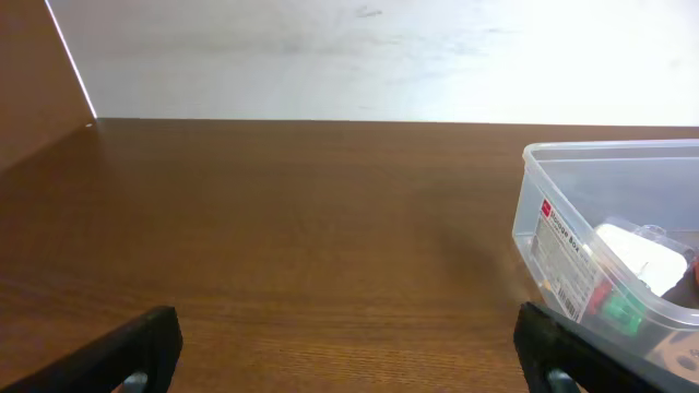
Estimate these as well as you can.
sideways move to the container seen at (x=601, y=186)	Right 23.8 cm.
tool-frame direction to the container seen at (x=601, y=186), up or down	Down.
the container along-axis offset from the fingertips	23.5 cm.
